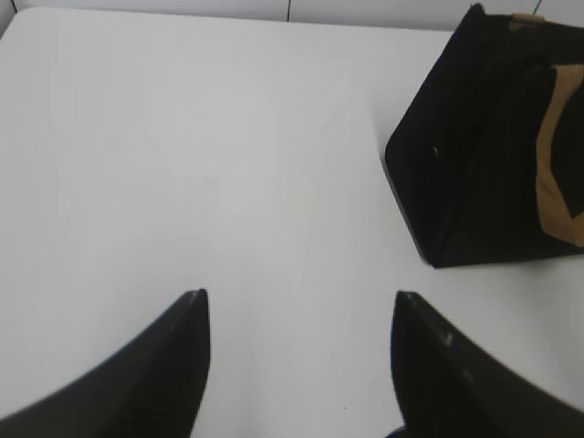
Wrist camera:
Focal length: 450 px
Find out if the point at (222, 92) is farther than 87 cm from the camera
No.
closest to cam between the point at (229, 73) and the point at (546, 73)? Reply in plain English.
Comparing the point at (229, 73) and the point at (546, 73), the smaller distance from the camera belongs to the point at (546, 73).
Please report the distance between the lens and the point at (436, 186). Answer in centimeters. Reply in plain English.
In camera coordinates, the point at (436, 186) has a depth of 37.0 cm.
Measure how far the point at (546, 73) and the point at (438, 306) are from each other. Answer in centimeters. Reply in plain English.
Taking depth into account, the point at (546, 73) and the point at (438, 306) are 17.9 cm apart.
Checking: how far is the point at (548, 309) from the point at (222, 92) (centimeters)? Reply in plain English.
The direct distance between the point at (548, 309) and the point at (222, 92) works out to 37.6 cm.
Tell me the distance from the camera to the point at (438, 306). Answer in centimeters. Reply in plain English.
The scene depth at the point at (438, 306) is 34.7 cm.
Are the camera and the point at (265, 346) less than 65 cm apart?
Yes.
